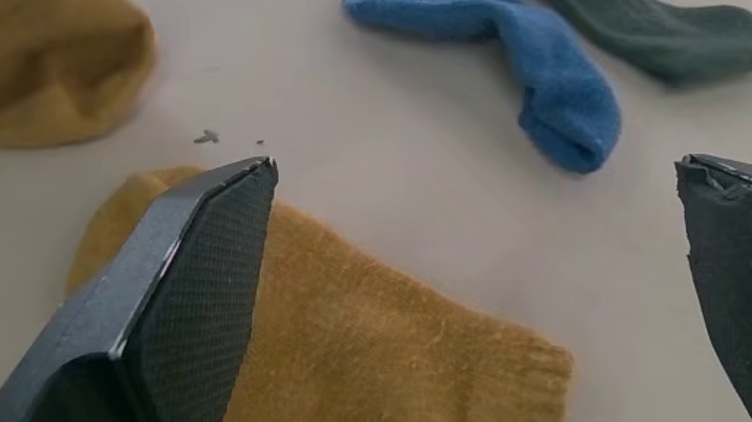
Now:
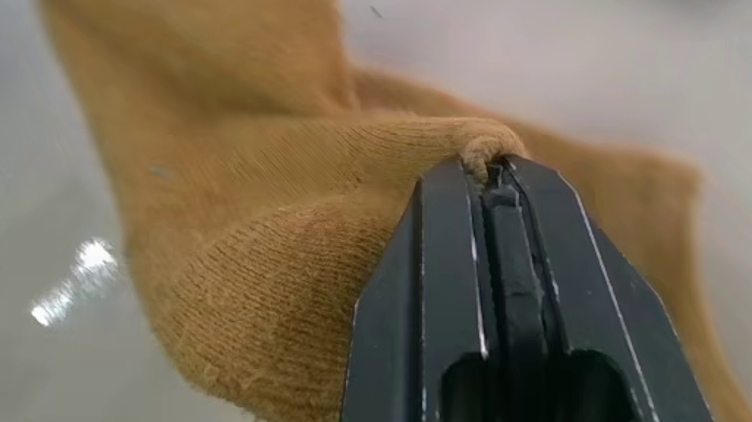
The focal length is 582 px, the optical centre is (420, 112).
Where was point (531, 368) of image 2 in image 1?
moved
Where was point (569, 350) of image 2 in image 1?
on the gripper
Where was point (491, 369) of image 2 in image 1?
out of view
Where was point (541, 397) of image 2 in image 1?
moved
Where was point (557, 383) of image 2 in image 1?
out of view
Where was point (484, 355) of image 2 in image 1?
out of view
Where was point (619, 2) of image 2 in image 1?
[491, 172]
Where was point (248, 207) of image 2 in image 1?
hidden
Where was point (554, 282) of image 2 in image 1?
on the gripper
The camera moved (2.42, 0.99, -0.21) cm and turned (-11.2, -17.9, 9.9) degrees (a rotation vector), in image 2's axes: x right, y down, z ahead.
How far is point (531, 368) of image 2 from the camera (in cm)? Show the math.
Same point in image 1: it moved, so can't triangulate
Estimated depth ≈ 6.0 cm
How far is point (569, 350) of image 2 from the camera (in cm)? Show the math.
Same point in image 1: it moves with the camera, so can't triangulate
Estimated depth ≈ 5.7 cm
